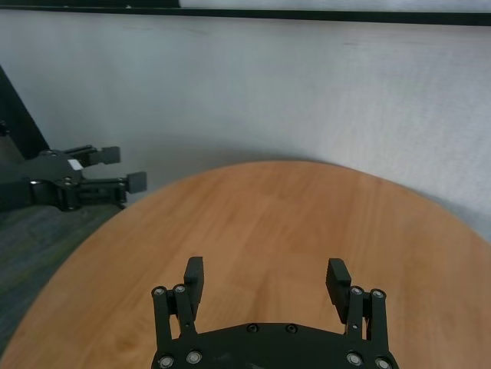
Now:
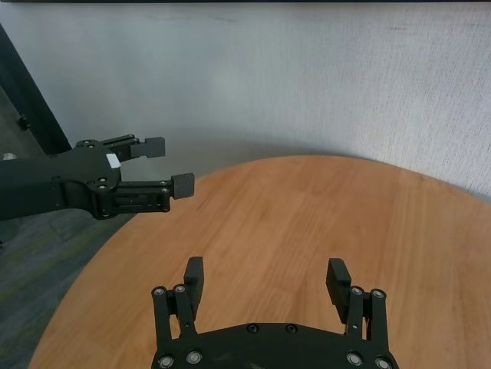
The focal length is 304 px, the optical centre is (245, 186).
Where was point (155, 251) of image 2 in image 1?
[126, 254]
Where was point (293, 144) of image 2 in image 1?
[264, 150]
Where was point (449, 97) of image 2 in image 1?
[399, 107]
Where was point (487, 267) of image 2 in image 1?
[431, 262]
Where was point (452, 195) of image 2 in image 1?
[406, 197]
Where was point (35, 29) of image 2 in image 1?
[13, 35]
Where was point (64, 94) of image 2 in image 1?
[43, 100]
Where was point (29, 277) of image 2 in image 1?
[6, 285]
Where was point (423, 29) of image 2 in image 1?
[373, 45]
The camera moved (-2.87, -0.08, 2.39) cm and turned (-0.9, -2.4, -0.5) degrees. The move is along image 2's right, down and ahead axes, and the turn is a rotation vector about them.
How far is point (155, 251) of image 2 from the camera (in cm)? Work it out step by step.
In image 1: (126, 254)
Lens distortion: small
Corrected for the turn = (126, 254) rotated by (0.9, 2.4, 0.5) degrees = (140, 247)
Parallax in x = 140 - 155 = -15 px
Pixels from centre = 140 - 245 = -105 px
Depth = (focal length * move right - pixels from centre * move ahead) / parallax = (304 * (-2.87) - (-105) * 2.39) / (-15) = (-872.48 - (-250.95)) / (-15) = -621.53 / (-15) = 41.4 cm
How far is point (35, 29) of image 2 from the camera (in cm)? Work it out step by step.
In image 1: (13, 35)
Lens distortion: small
Corrected for the turn = (13, 35) rotated by (0.9, 2.4, 0.5) degrees = (32, 32)
Parallax in x = 32 - 35 = -3 px, too small to triangulate
Depth by eye ~ 130.5 cm
